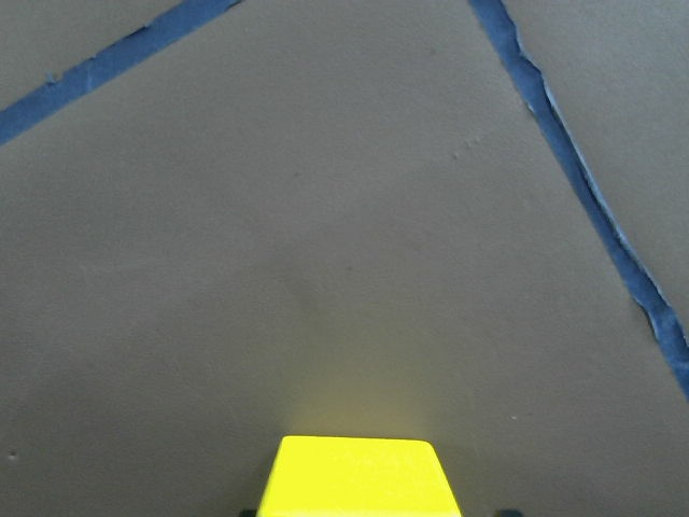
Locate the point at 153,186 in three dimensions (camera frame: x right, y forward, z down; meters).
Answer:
(-0.063, 0.164, -0.024)

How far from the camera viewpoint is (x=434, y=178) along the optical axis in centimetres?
16.2

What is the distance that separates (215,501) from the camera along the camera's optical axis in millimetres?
167

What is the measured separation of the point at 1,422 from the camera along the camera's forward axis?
0.546 ft

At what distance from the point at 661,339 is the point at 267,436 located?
0.436 feet

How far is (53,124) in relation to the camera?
0.536ft

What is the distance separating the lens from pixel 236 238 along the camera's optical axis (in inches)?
6.45

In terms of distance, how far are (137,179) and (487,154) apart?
11.4cm

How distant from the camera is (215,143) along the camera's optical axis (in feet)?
0.535

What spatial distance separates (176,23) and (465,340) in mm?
140

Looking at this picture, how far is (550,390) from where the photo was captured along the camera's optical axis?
164 millimetres

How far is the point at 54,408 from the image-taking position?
0.166 metres

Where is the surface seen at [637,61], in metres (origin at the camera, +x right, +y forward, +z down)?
(0.094, 0.160, -0.064)

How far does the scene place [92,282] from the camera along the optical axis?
0.165 metres

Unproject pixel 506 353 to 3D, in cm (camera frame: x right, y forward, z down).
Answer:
(5.3, 16.4, 3.0)

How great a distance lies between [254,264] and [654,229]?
0.427ft

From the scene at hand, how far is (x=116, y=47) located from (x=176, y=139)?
0.035 meters

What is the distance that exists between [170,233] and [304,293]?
0.048 metres
